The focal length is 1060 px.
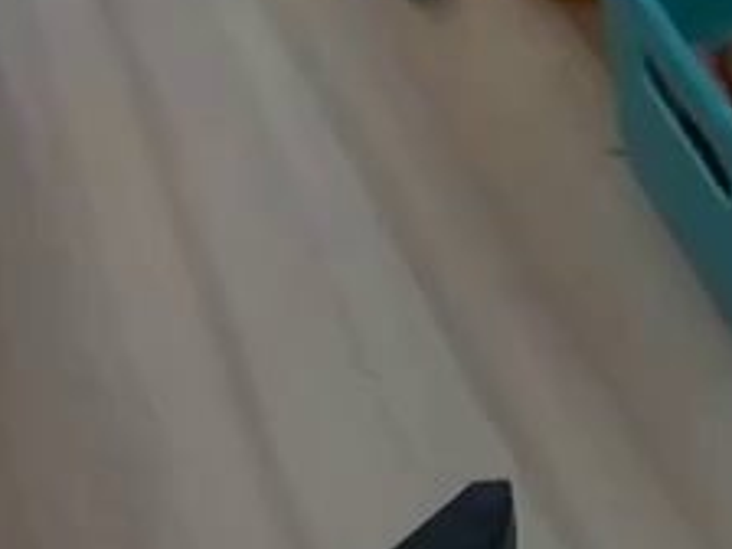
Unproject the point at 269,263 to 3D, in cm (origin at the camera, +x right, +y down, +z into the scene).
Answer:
(-1.7, -0.2, 20.9)

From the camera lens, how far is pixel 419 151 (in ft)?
0.72

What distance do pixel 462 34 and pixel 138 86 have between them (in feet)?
0.23

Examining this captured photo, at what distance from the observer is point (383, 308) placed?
20.0 centimetres

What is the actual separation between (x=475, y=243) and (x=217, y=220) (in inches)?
2.00

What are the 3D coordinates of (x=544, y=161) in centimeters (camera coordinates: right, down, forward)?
(3.6, -2.3, 21.3)

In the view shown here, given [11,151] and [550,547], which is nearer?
[550,547]

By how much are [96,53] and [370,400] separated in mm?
105

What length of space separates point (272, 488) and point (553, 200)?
7.7 cm

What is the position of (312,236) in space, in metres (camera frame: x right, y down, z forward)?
(-0.010, -0.007, 0.211)

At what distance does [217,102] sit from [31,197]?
0.136 feet

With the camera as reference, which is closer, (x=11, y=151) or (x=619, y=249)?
(x=619, y=249)

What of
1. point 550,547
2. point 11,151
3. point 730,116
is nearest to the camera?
point 730,116

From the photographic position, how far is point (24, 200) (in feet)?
0.74

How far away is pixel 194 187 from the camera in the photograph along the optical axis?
0.725ft

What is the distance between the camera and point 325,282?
20.5 centimetres

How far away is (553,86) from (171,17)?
0.09m

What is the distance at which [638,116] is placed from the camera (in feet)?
0.61

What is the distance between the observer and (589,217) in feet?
0.67

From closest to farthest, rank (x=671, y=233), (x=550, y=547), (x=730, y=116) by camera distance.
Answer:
(x=730, y=116)
(x=550, y=547)
(x=671, y=233)

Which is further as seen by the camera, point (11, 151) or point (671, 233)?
point (11, 151)

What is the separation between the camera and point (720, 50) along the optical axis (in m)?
0.21

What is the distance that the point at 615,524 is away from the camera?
0.564 feet
